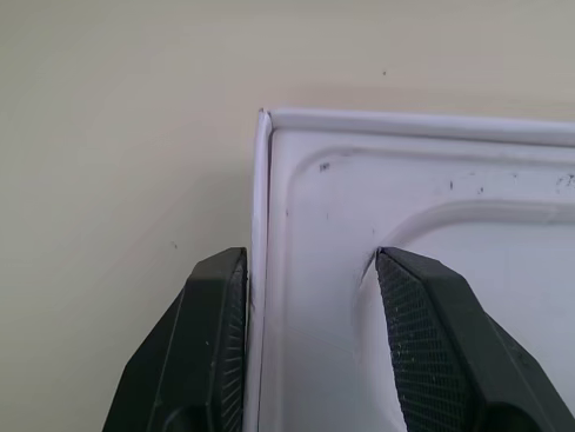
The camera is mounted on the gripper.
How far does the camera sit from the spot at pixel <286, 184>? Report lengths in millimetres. 105 mm or so.
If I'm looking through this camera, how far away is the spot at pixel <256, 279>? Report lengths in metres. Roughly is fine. Somewhere near 0.09 m.
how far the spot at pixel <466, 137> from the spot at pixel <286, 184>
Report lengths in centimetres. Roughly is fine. Roughly 5 cm.
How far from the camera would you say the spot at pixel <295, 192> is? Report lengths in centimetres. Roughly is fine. It's roughly 11 cm from the lens.
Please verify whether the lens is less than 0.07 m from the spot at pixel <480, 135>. no
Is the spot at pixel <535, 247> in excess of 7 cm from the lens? yes
